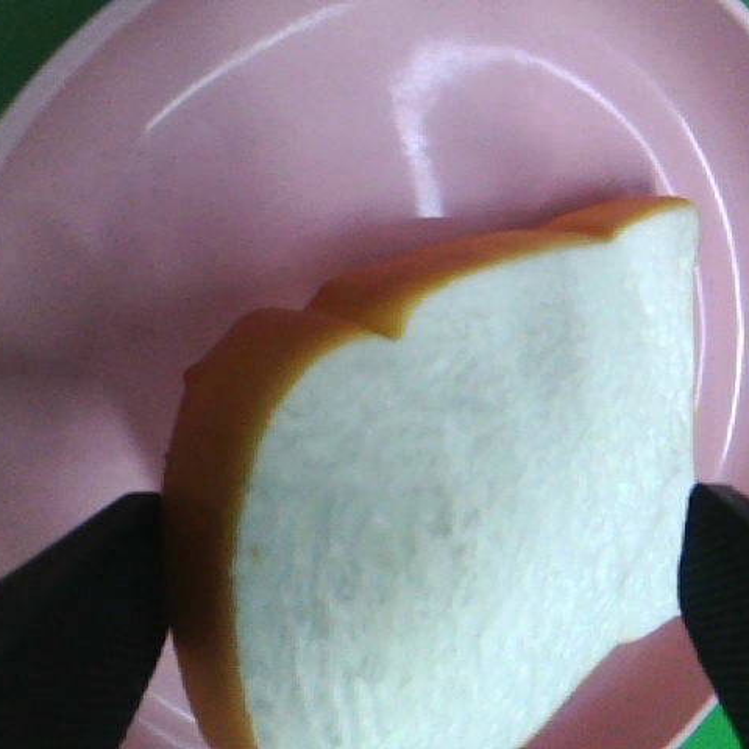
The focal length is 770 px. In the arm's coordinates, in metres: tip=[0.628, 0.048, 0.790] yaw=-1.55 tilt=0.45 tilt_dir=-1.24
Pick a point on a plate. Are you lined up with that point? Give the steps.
Plate: pixel (206, 156)
Where the gripper would land: (422, 541)
Offset right in the picture ≈ -0.022 m
Offset up in the picture ≈ 0.058 m
Picture right, in the arm's axes = (cos(yaw), sin(yaw)) = (cos(-1.55), sin(-1.55)) = (0.021, -1.000)
Picture up, in the arm's axes = (-sin(yaw), cos(yaw)) = (1.000, 0.021)
Move = offset right · picture right + offset up · picture up = -0.022 · (0.021, -1.000) + 0.058 · (1.000, 0.021) = (0.058, 0.023) m
Target = tip + move = (0.628, 0.048) + (0.058, 0.023) = (0.686, 0.071) m
Distance to move = √(0.058² + 0.023²) = 0.062 m
Lined up (within 0.02 m)? 0.062 ≥ 0.02, so no
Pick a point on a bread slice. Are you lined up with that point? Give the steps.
Bread slice: pixel (429, 476)
Where the gripper would land: (422, 541)
Offset right in the picture ≈ 0.001 m
Offset up in the picture ≈ 0.010 m
Picture right, in the arm's axes = (cos(yaw), sin(yaw)) = (cos(-1.55), sin(-1.55)) = (0.021, -1.000)
Picture up, in the arm's axes = (-sin(yaw), cos(yaw)) = (1.000, 0.021)
Move = offset right · picture right + offset up · picture up = 0.001 · (0.021, -1.000) + 0.010 · (1.000, 0.021) = (0.010, -0.001) m
Target = tip + move = (0.628, 0.048) + (0.010, -0.001) = (0.638, 0.047) m
Distance to move = √(0.010² + (-0.001)²) = 0.010 m
Lined up (within 0.02 m)? 0.010 < 0.02, so yes
